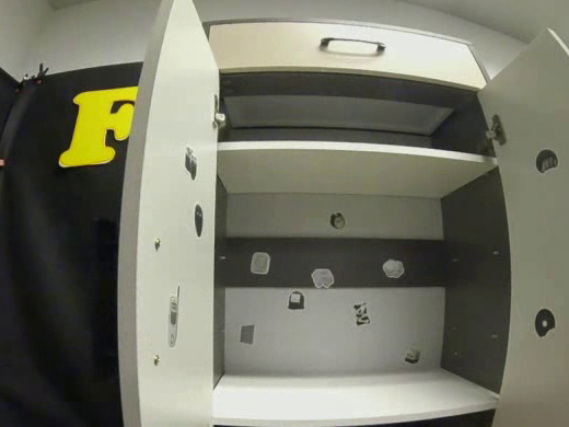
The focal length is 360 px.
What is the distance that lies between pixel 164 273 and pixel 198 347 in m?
0.155

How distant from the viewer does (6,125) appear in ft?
2.880

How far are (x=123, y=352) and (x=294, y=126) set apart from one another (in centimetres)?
70.5

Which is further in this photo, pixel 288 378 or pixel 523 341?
pixel 288 378

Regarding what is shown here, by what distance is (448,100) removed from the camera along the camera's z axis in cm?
61.5

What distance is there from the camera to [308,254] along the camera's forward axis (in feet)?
2.418

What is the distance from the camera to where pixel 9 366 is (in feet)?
2.162

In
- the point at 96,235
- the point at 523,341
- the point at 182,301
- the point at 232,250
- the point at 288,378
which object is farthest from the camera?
the point at 96,235

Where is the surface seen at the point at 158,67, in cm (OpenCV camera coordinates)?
(-9.5, -13.9, 25.0)

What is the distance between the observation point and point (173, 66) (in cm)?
29.0

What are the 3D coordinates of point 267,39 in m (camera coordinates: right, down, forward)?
(-0.019, -0.366, 0.574)

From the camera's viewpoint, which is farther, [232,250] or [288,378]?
[232,250]

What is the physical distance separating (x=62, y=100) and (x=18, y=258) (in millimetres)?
610

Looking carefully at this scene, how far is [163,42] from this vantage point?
0.261m

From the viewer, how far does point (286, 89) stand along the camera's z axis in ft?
2.044

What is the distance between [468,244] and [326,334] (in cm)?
36.5

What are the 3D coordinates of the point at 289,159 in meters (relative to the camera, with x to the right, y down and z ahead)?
(0.010, -0.101, 0.569)

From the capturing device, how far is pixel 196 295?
1.189 ft

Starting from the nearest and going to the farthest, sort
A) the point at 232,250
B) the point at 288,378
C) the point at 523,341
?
the point at 523,341, the point at 288,378, the point at 232,250

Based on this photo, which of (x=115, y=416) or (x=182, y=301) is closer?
(x=182, y=301)

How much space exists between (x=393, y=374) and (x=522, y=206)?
0.455 m

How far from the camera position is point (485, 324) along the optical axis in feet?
1.744

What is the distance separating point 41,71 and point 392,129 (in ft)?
3.973
